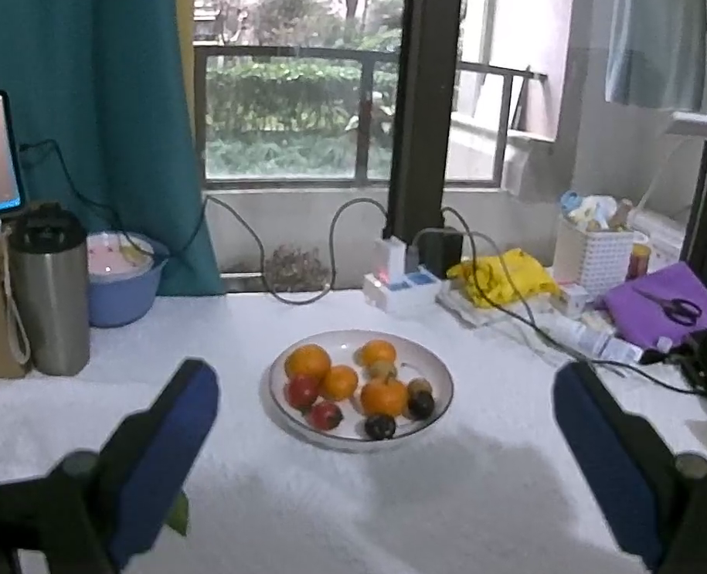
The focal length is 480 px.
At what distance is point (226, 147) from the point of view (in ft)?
2.40

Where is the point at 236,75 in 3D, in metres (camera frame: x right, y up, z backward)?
(-0.189, 0.328, -0.676)

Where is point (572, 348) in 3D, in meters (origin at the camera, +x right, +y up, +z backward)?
(0.265, -0.079, -0.533)

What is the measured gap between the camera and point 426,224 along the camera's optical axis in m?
0.74

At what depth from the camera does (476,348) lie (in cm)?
55.9

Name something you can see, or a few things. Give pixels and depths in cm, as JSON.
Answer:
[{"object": "white plate", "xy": [437, 411], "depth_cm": 42.4}, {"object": "blue bowl", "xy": [127, 276], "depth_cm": 49.7}, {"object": "steel tumbler", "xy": [49, 287], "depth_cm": 38.8}]

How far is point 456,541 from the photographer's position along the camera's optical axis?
0.31 meters

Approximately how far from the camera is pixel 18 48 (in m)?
0.45

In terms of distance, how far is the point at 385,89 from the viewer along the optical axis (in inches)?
28.77

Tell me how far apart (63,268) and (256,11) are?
0.49 metres

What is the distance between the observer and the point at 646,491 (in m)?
0.07

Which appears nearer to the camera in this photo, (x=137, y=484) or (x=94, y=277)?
(x=137, y=484)

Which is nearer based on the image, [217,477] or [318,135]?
[217,477]

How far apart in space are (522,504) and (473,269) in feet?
1.15

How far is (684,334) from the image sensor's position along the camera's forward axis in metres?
0.51

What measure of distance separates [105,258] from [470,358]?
0.49 metres

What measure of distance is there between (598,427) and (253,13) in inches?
28.99
